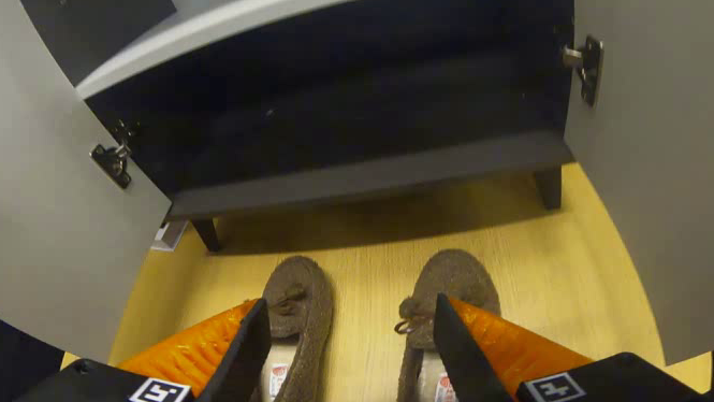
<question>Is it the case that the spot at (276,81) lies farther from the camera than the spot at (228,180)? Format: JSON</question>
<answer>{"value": true}</answer>
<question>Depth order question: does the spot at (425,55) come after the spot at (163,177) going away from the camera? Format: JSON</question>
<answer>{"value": true}</answer>
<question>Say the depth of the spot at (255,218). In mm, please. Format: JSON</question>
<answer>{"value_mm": 499}</answer>
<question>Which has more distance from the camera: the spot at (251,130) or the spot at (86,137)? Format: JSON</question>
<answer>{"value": "spot at (251,130)"}</answer>
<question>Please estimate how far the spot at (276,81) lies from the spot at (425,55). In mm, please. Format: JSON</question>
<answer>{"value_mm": 257}</answer>
